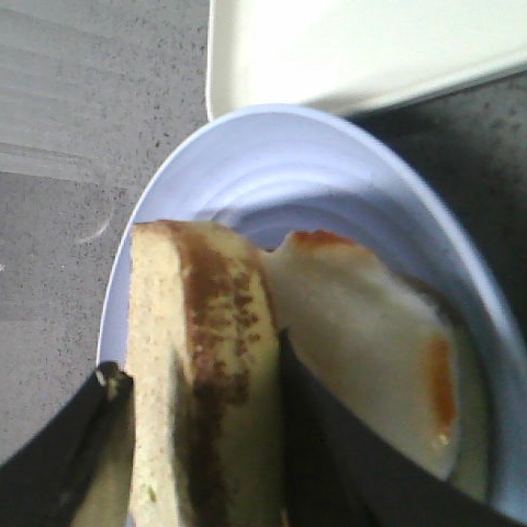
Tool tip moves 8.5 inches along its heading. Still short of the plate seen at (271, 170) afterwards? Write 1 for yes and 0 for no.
0
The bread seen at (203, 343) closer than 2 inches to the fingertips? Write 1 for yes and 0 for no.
1
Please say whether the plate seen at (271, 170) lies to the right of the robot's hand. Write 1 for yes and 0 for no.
1
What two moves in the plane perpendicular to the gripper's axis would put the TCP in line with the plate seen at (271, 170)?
right 1.1 inches / up 1.1 inches
